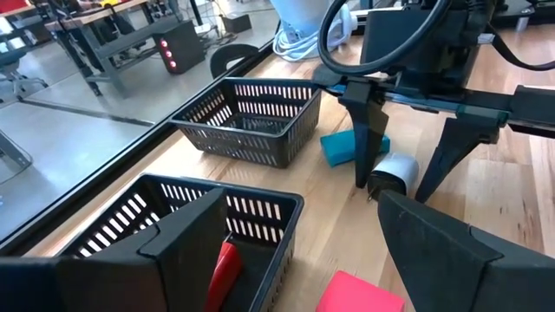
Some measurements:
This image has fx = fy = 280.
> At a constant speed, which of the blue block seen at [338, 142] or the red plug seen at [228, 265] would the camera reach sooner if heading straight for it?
the red plug
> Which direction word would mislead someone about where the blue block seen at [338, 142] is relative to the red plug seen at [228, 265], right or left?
left
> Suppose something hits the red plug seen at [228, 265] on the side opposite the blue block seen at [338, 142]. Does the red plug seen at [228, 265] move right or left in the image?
right
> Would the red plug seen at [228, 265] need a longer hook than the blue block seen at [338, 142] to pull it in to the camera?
no
